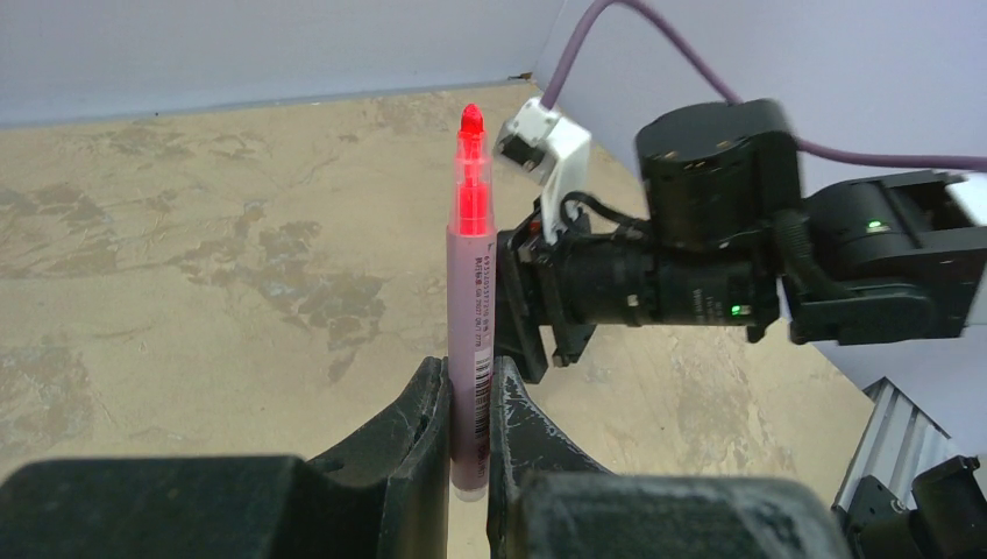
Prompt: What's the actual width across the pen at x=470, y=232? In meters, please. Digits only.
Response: 0.010

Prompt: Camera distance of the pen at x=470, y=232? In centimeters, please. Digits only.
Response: 10.6

